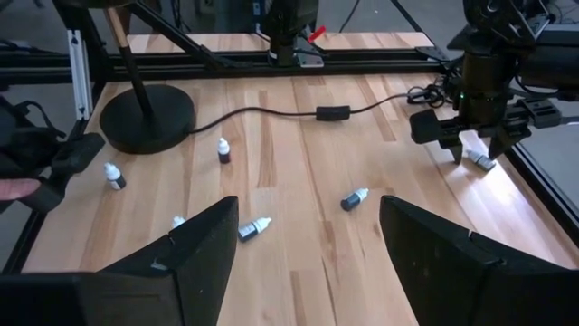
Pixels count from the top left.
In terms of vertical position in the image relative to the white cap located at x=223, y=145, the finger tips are further down.
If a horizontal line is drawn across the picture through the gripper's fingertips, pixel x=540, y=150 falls above it.
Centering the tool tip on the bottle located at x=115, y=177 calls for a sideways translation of 0.253 m to the left.
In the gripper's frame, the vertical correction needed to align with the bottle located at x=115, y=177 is 0.110 m down.
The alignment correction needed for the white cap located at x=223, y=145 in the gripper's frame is 0.108 m to the left and 0.078 m down.
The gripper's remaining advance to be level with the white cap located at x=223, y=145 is 0.329 m.
